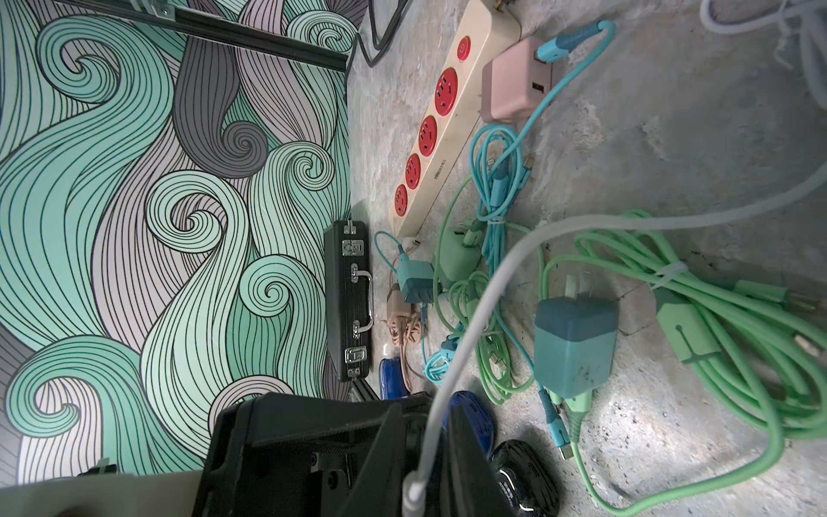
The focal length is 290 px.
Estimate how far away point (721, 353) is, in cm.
11.9
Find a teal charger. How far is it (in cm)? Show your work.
Pixel: (574, 345)
Endpoints: (535, 343), (614, 350)
Span in the image = sqrt((614 - 535)^2 + (350 - 343)^2) = 79 px
Real span: about 4.2 cm
Distance from the camera = focal length * real span / span in the image = 290 * 4.2 / 79 = 15.4 cm
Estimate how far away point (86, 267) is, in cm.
55.8
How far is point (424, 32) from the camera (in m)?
0.356
